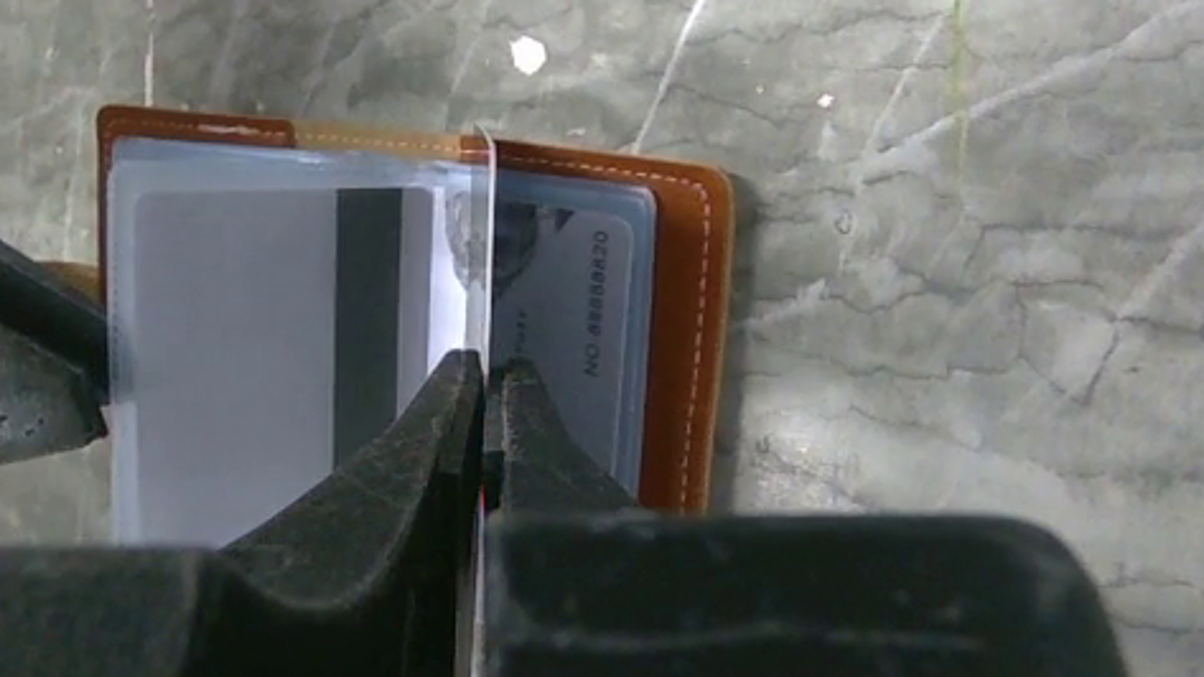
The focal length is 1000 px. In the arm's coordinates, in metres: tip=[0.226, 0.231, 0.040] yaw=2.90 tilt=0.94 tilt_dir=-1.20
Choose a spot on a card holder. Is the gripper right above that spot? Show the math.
Card holder: pixel (691, 192)
Where the gripper would land: (580, 344)
Gap right in the image ~ 0.014 m
Gap up in the image ~ 0.025 m
Image right, in the arm's axes = (cos(yaw), sin(yaw)) = (cos(2.90), sin(2.90)) = (-0.971, 0.239)
Image up, in the arm's axes = (-sin(yaw), cos(yaw)) = (-0.239, -0.971)
Move = gap right * image right + gap up * image up = 0.014 * (-0.971, 0.239) + 0.025 * (-0.239, -0.971) = (-0.020, -0.021) m
Goal = tip + move = (0.226, 0.231) + (-0.020, -0.021) = (0.206, 0.210) m
Length of the move = sqrt((-0.020)**2 + (-0.021)**2) = 0.029 m
Lined up (within 0.02 m)? 0.029 >= 0.02, so no
